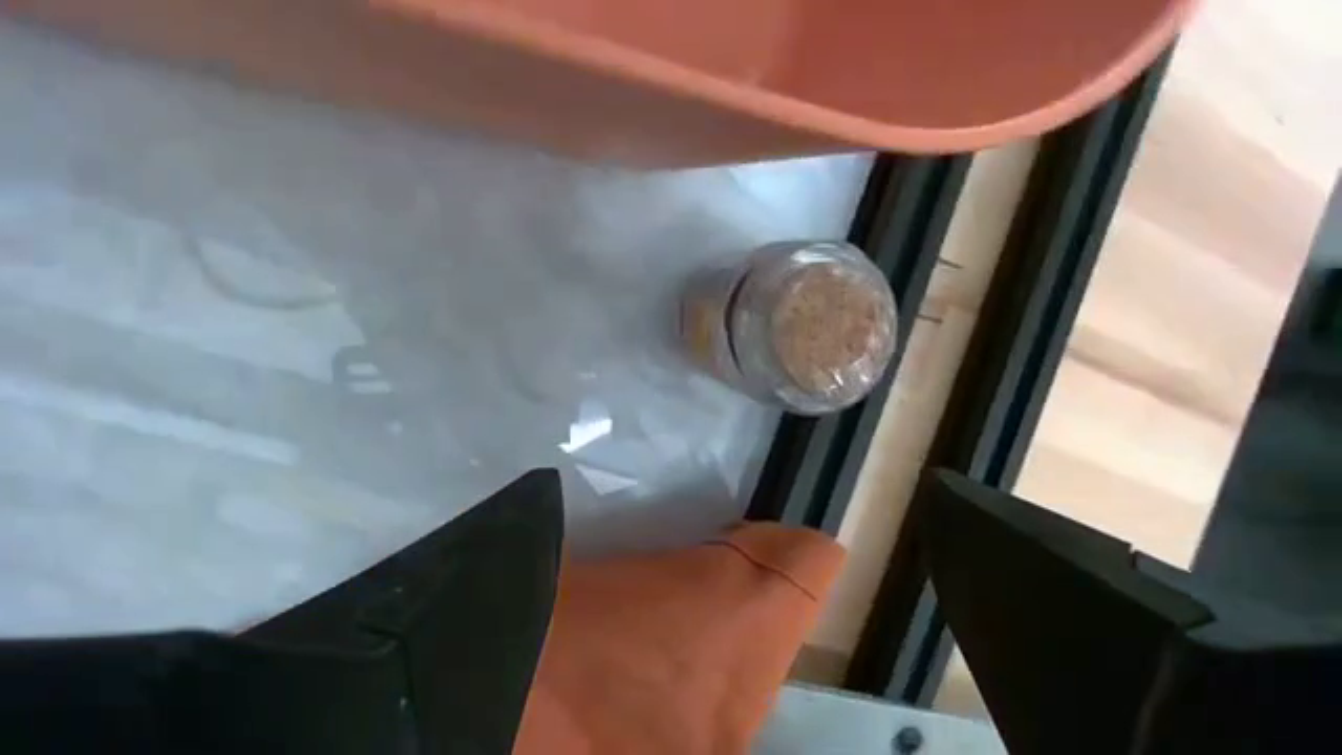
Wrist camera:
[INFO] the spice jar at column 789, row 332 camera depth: 147 mm
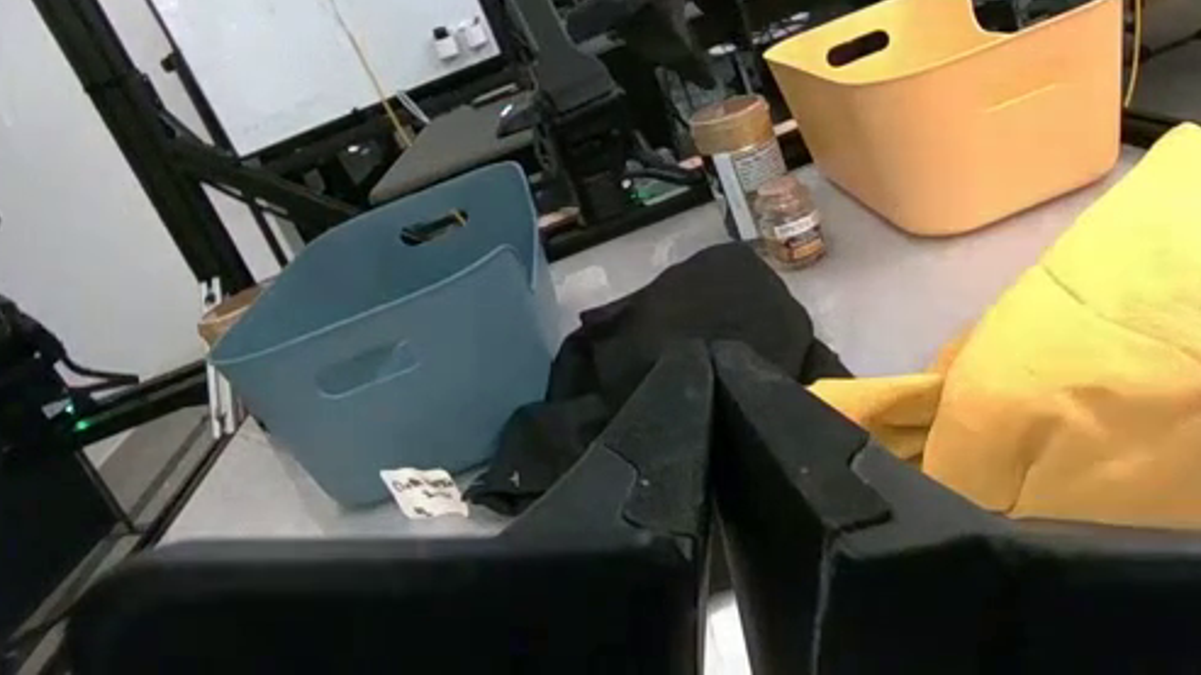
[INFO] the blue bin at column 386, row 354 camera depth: 469 mm
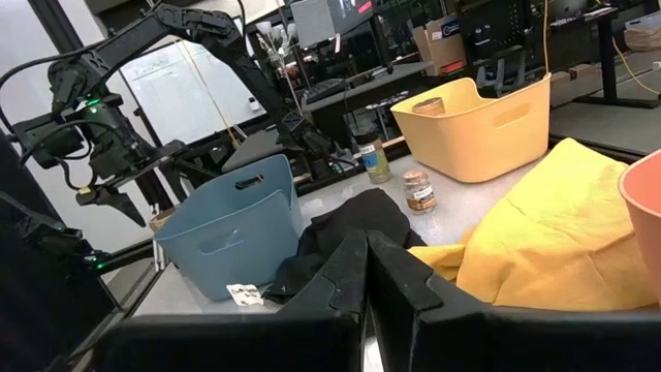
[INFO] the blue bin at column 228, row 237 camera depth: 470 mm
